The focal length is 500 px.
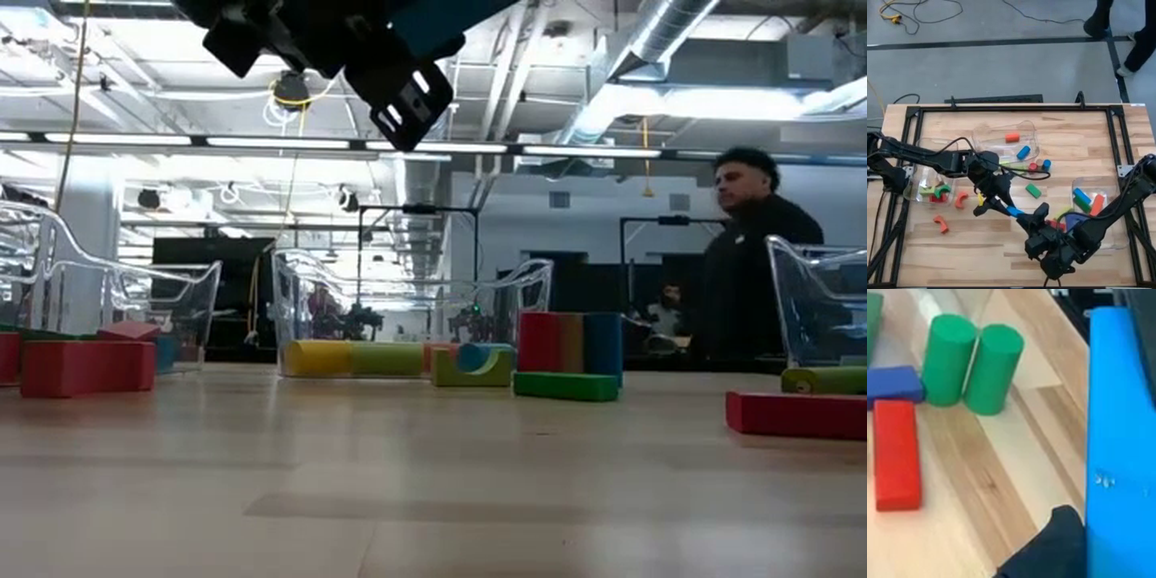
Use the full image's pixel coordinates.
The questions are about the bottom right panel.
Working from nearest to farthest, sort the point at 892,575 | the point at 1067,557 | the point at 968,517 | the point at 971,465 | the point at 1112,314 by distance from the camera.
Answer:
the point at 1067,557
the point at 1112,314
the point at 892,575
the point at 968,517
the point at 971,465

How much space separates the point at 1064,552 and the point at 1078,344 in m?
0.40

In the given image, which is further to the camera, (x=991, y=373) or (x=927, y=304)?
(x=927, y=304)

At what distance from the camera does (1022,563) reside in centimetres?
7.8

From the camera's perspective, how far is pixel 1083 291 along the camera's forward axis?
65.1 centimetres

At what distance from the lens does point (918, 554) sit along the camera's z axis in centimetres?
28.7

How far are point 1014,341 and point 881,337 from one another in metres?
0.10

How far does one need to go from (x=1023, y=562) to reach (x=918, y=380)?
0.29 metres

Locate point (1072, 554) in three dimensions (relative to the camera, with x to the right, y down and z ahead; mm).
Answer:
(10, 20, 81)

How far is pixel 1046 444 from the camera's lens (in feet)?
1.20

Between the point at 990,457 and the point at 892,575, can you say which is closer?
the point at 892,575

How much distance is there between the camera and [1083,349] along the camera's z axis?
1.499 ft

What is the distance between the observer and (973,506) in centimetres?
31.6

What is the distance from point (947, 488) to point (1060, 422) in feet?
0.36

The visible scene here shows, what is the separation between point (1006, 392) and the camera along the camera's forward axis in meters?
0.36

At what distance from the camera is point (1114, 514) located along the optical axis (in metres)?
0.10

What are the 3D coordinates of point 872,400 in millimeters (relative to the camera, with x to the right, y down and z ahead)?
(-87, -21, 337)
